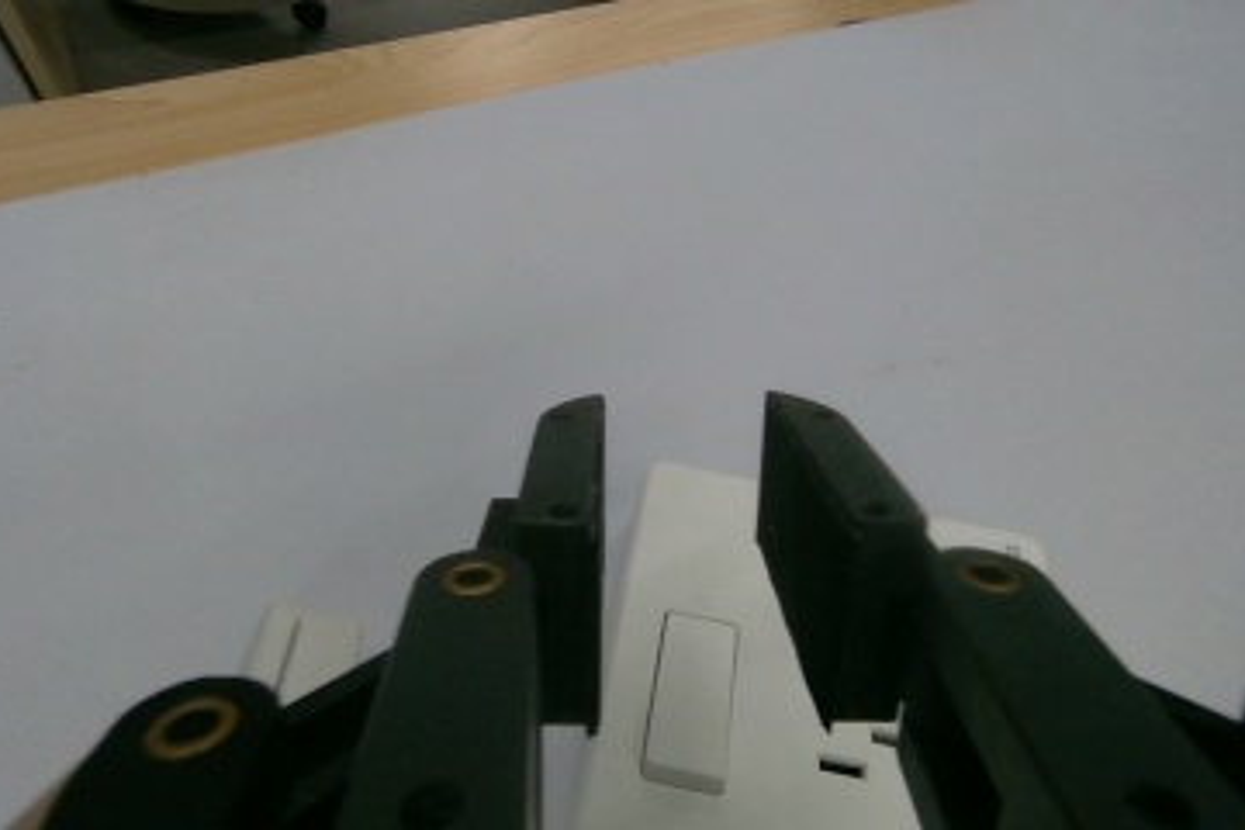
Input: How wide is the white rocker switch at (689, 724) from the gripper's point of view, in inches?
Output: 0.5
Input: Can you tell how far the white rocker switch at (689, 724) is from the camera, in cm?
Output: 12.8
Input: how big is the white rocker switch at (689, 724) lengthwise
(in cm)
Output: 2.8
